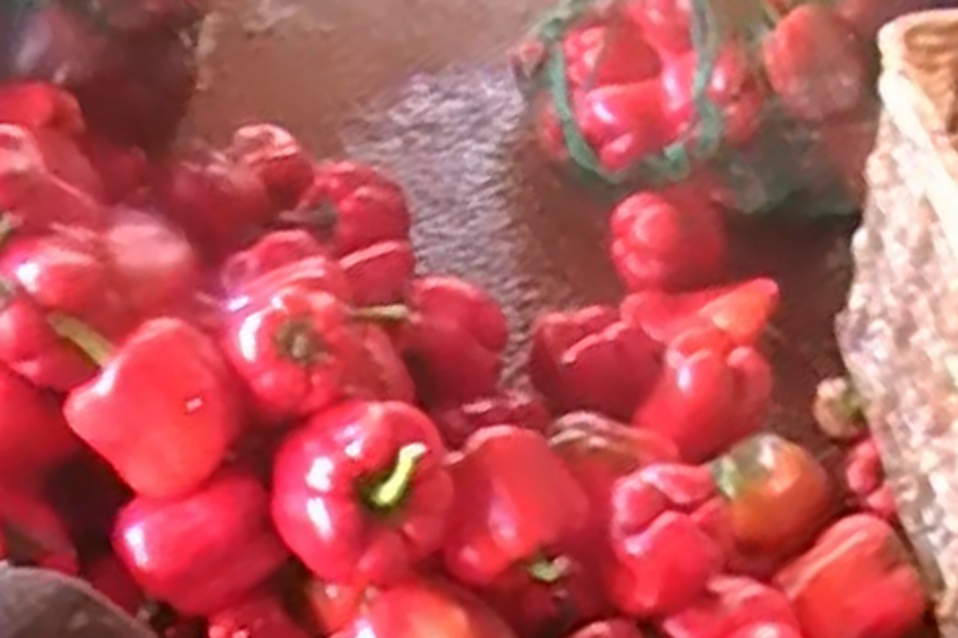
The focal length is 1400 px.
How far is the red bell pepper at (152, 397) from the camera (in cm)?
82.5
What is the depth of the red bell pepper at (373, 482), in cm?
83.1
